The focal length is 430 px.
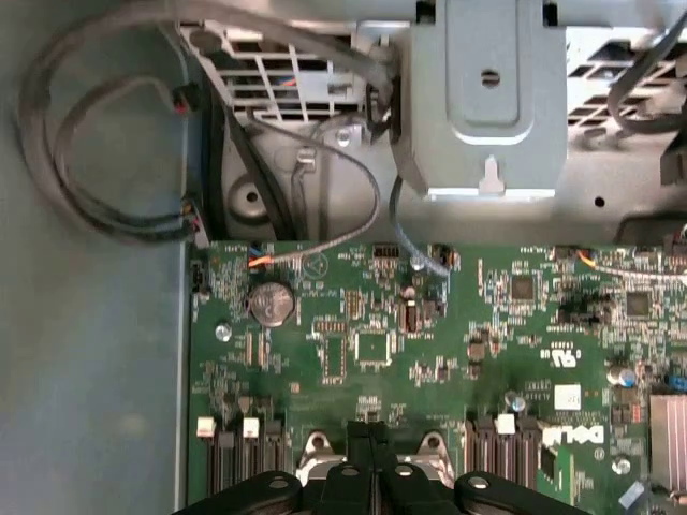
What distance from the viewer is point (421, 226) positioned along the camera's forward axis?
0.224m

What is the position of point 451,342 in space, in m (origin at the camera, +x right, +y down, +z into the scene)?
(0.053, 0.039, 0.208)

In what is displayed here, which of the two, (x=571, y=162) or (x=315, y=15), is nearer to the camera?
(x=315, y=15)

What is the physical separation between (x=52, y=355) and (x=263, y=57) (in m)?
0.118

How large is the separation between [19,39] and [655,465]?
11.55 inches

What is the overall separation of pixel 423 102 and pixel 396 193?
0.116 feet

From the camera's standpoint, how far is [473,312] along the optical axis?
0.208 metres

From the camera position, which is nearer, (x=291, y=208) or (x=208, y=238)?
(x=208, y=238)

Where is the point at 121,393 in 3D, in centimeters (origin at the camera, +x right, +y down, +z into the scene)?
(-7.8, 4.6, 14.7)

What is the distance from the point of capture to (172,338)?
192 millimetres

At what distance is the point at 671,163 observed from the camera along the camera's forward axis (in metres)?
0.163

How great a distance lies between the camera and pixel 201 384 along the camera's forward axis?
20.5cm

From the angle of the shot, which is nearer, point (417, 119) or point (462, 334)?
point (417, 119)

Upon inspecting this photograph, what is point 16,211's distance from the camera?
0.322 ft

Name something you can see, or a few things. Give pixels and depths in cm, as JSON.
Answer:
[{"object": "grey metal bracket", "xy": [488, 97], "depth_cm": 12.8}, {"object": "round coin battery", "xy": [271, 304], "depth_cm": 20.1}]

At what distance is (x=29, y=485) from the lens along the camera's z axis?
10.2 centimetres

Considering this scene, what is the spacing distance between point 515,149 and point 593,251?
0.093 m

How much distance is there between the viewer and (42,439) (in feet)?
0.351
